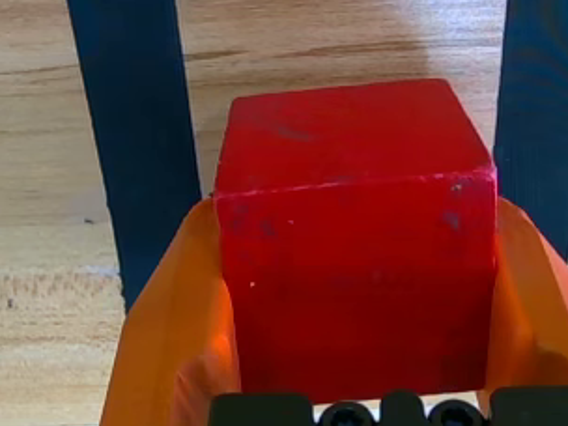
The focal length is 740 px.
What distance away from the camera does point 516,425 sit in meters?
0.077

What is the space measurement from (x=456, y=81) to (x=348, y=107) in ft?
0.100

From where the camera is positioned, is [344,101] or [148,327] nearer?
[148,327]

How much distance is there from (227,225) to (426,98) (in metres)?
0.043

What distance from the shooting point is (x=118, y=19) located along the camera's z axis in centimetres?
13.7

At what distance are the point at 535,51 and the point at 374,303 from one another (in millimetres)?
64

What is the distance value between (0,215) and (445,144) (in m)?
0.099

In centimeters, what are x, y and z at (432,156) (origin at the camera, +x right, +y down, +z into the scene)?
(2.2, -0.8, 10.7)

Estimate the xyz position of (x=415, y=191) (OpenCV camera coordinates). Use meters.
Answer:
(0.019, -0.003, 0.103)

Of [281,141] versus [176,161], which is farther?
[176,161]

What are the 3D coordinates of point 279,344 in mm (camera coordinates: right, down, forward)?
(-1, 20, 116)

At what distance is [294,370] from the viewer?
4.65 inches

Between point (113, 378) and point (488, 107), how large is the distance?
91 mm

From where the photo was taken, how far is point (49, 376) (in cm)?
18.2

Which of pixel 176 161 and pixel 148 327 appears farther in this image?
pixel 176 161

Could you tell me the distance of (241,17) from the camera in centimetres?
13.7

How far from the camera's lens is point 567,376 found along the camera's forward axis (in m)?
0.094

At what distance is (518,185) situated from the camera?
0.157 meters

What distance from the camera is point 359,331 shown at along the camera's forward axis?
114mm

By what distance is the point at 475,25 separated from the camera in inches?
5.44

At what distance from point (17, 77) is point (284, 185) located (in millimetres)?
68

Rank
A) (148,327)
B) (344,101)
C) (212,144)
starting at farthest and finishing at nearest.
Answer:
(212,144), (344,101), (148,327)

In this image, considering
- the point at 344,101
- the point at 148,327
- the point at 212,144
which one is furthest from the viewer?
the point at 212,144
